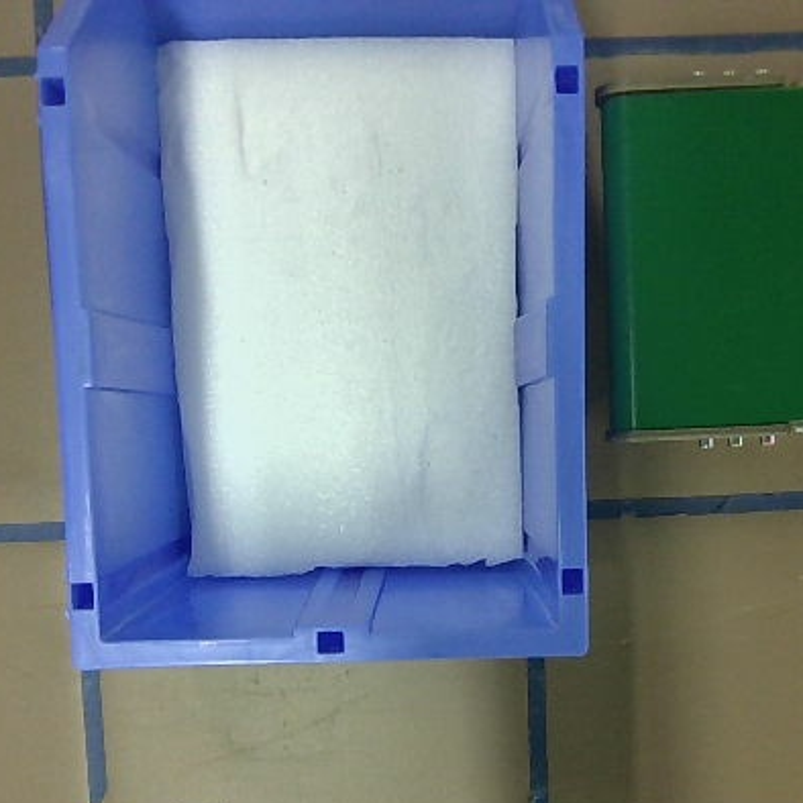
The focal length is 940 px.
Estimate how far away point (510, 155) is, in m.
0.459
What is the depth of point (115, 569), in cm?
38.7
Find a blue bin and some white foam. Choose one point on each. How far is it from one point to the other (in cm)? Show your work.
Blue bin: pixel (137, 612), depth ≈ 40.5 cm
White foam: pixel (341, 168), depth ≈ 45.8 cm
Difference in the image plane ≈ 22.4 cm
Depth difference = 45.8 − 40.5 = 5.3 cm
Straight-line distance = √(difference in the image plane² + depth difference²) = √(22.4² + 5.3²) = 23.0 cm
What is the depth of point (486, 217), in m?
0.461
